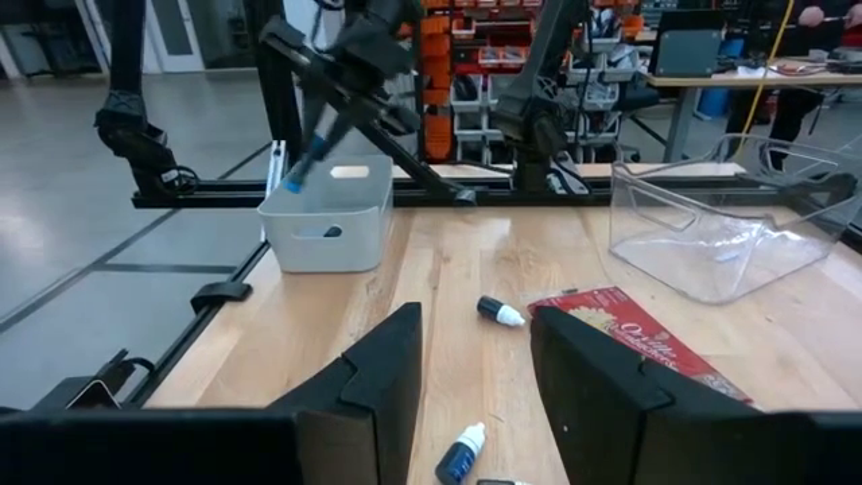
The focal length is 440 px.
- Starting at the white cap located at 472,437 in the picture, would you move down or up to reach the red food packet located at 602,307?
Options: up | down
- up
- Camera stays still; the red food packet located at 602,307 moves. Right or left to be horizontally centred?
Options: left | right
- left
- So in this shot, is the red food packet located at 602,307 right or left of the white cap located at 472,437?
Options: left | right
- right
